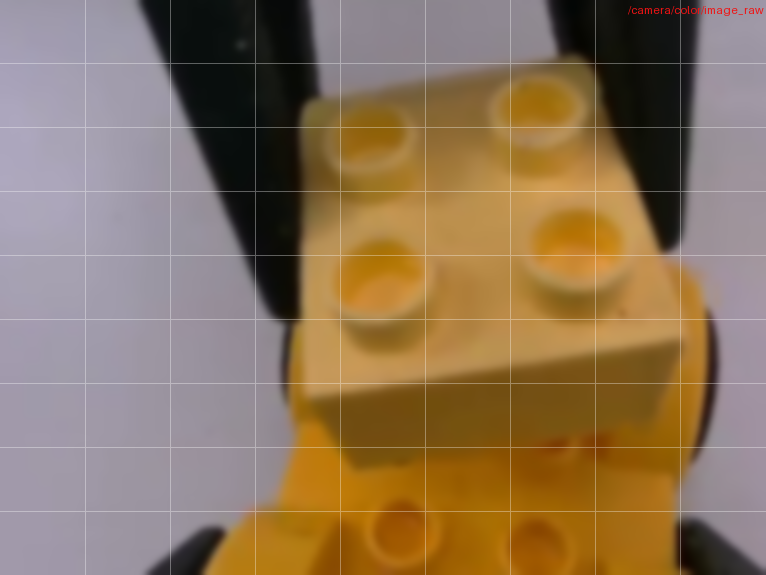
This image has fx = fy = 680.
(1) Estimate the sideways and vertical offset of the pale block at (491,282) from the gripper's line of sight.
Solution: 0.1 in right / 1.9 in up.
